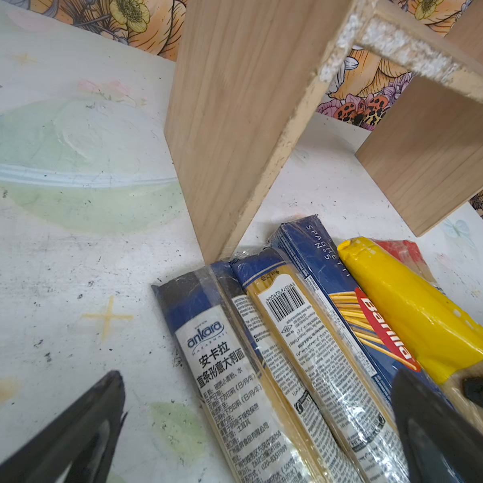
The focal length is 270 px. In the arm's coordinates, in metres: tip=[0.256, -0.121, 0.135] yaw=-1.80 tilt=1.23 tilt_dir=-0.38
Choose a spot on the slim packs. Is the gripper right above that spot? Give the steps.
Slim packs: at (230, 376)
Where the gripper would land: (181, 440)
Error right in the image ≈ 0.020 m
Error up in the image ≈ 0.031 m
Image right, in the arm's axes = (cos(yaw), sin(yaw)) = (cos(-1.80), sin(-1.80)) = (-0.227, -0.974)
Image up, in the arm's axes = (-sin(yaw), cos(yaw)) = (0.974, -0.227)
Move = error right × image right + error up × image up = 0.020 × (-0.227, -0.974) + 0.031 × (0.974, -0.227) = (0.026, -0.027) m
New position = tip + move = (0.256, -0.121) + (0.026, -0.027) = (0.282, -0.148) m
Length of the move = √(0.026² + (-0.027)²) = 0.037 m
Lined up (within 0.02 m)? 0.037 ≥ 0.02, so no
